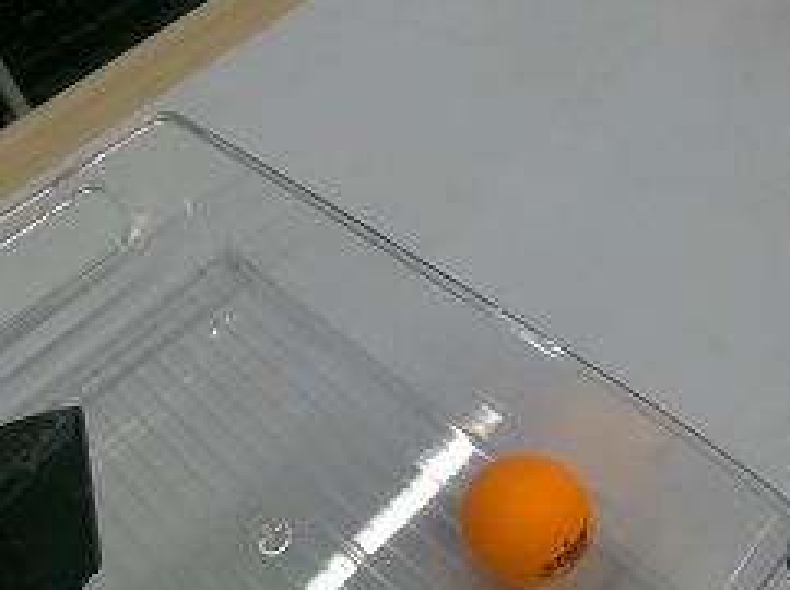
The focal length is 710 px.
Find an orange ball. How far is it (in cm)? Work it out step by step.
Location: (526, 506)
Edges: (527, 457), (527, 588)
Apparent size = 588 - 457 = 131 px
Physical size ~ 3.9 cm
Distance = focal length * physical size / apparent size = 710 * 3.9 / 131 = 21.1 cm
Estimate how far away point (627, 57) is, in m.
0.386
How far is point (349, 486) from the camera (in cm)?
26.5
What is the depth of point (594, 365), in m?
0.282
